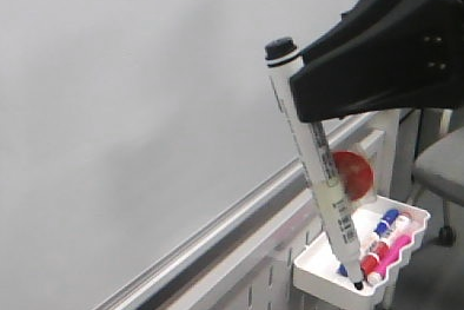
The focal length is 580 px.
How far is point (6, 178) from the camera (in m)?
0.271
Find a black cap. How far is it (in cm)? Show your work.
Location: (279, 47)
Edge pixels: (266, 53), (294, 42)
Size in pixels = √((294 - 266)² + (53 - 42)²) = 30 px
True size ≈ 1.2 cm
Distance from the camera = focal length × true size / size in pixels = 580 × 1.2 / 30 = 23.2 cm
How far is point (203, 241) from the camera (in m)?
0.431
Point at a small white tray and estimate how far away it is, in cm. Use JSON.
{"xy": [316, 265], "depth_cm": 61.8}
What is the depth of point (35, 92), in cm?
27.2
